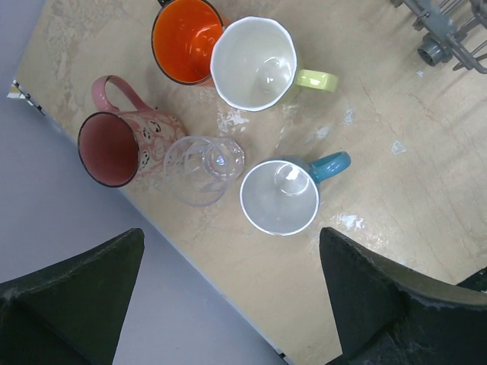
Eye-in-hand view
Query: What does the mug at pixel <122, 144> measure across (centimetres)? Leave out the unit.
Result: 9.9
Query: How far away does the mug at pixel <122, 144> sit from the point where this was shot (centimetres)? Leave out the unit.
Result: 38.7
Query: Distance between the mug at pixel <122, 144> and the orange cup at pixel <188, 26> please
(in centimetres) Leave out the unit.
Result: 16.8
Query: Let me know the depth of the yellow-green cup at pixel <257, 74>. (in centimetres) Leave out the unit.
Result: 37.7
